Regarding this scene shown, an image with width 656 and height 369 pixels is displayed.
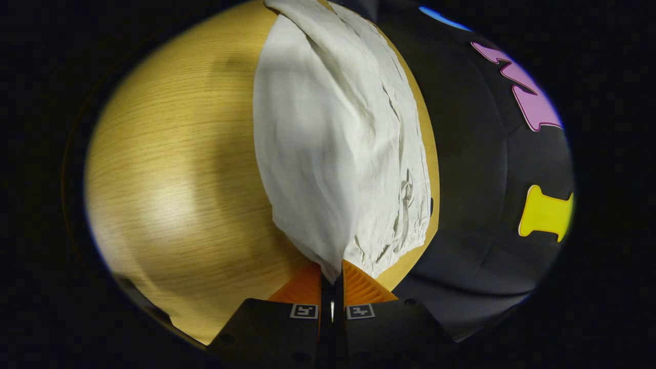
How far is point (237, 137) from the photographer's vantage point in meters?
0.09

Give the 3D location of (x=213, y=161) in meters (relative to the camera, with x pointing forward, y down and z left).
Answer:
(0.078, -0.018, 0.068)

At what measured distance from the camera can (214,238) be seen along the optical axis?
78 mm

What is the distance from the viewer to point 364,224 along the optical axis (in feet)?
0.50

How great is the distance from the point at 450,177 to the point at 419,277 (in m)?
0.39

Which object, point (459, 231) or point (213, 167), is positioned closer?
point (213, 167)

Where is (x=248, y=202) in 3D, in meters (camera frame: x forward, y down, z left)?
(0.094, 0.010, 0.051)

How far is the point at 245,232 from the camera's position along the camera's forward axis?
0.09 meters

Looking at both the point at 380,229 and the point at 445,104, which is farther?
the point at 445,104

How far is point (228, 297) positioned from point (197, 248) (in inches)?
1.93

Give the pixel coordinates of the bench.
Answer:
(169, 195)

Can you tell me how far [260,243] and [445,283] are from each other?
1.947 feet

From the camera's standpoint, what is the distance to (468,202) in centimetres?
34.4

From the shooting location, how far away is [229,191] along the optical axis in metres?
0.09

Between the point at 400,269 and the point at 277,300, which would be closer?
the point at 277,300

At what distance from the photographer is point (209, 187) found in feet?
0.25

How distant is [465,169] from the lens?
340 millimetres

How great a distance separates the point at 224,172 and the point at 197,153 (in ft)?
0.07
